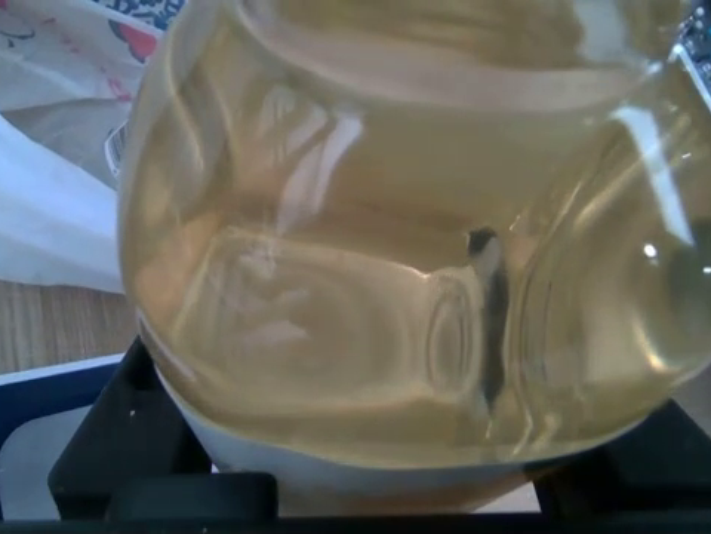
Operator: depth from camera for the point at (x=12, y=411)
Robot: Depth: 12.2 centimeters.
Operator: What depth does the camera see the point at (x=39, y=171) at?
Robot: About 13.8 centimeters from the camera.
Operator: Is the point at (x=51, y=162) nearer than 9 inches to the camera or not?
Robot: Yep
